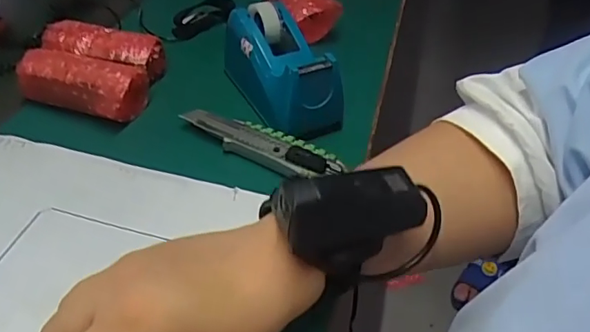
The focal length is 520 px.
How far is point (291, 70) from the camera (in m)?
0.441
